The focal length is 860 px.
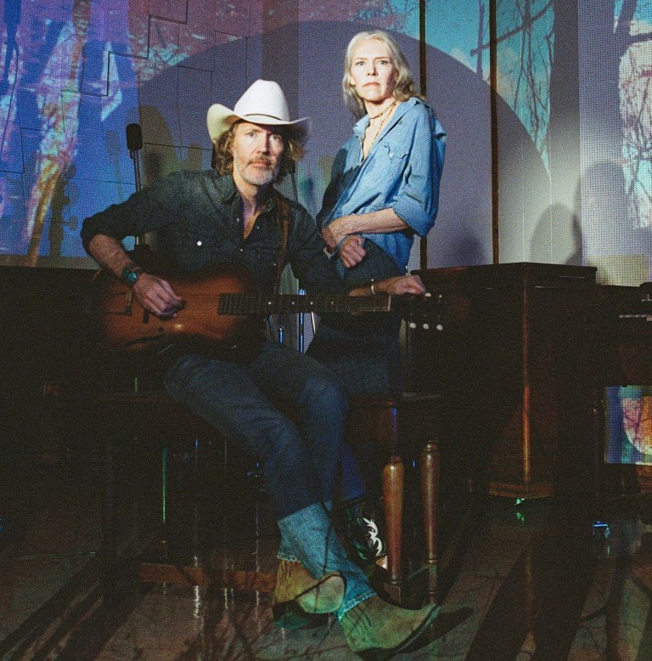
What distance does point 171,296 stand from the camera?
2.20 meters

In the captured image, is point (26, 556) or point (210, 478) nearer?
point (26, 556)

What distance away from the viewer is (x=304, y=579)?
193cm

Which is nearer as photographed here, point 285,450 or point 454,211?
point 285,450

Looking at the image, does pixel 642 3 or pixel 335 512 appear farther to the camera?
pixel 642 3

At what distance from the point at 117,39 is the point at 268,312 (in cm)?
260

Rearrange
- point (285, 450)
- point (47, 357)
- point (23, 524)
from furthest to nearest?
point (47, 357) → point (23, 524) → point (285, 450)

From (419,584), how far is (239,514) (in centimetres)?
135

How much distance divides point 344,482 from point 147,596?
1.98ft

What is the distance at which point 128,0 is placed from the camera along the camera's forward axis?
421 centimetres

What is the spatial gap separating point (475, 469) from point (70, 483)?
1907 millimetres

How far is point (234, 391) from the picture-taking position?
2081mm

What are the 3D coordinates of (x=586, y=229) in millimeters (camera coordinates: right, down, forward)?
(1168, -452, 3850)

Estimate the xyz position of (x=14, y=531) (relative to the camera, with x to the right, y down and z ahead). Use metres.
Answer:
(-1.11, 0.72, 3.09)

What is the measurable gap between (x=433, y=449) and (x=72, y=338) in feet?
7.09

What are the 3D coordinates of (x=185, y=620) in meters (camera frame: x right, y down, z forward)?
(-0.33, 0.69, 2.06)

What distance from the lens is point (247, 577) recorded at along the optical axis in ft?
7.28

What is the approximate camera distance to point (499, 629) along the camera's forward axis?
1961mm

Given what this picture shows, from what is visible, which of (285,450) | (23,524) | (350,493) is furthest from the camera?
(23,524)

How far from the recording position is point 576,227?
3.88 meters

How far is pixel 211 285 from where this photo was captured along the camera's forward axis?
2216mm

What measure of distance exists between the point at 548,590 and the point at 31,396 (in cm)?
248

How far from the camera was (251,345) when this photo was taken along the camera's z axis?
2.22m
